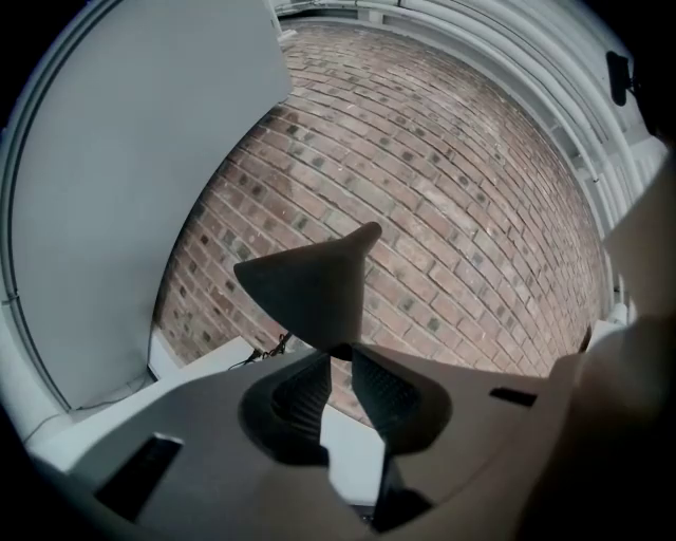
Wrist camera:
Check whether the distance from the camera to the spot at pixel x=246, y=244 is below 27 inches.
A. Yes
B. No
A. Yes
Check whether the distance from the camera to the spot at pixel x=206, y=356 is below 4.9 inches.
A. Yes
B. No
B. No
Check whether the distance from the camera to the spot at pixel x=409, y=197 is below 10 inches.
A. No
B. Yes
A. No
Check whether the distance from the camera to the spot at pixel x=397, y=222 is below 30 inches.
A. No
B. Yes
B. Yes
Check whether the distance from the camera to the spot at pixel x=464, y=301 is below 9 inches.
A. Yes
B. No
B. No
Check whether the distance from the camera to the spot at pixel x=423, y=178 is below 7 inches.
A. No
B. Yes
A. No
